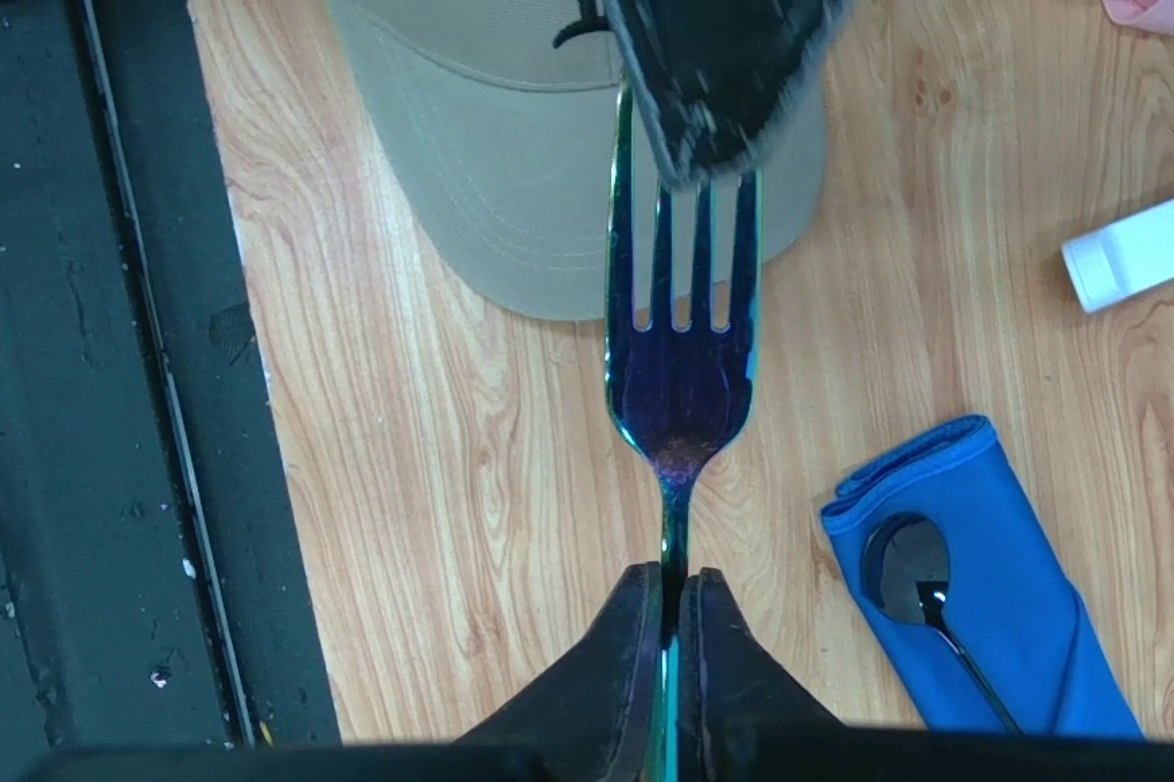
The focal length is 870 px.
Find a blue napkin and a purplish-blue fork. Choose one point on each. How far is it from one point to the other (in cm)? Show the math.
Blue napkin: pixel (979, 587), depth ~ 35.9 cm
Purplish-blue fork: pixel (681, 343), depth ~ 12.3 cm
Gap across the image ~ 14.2 cm
Depth gap = 35.9 - 12.3 = 23.6 cm
Straight-line distance = sqrt(gap across the image**2 + depth gap**2) = sqrt(14.2**2 + 23.6**2) = 27.5 cm
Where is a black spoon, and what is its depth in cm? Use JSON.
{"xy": [920, 575], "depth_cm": 34.8}
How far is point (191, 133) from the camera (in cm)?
31.4
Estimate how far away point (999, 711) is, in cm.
36.6
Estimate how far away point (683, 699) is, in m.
0.09
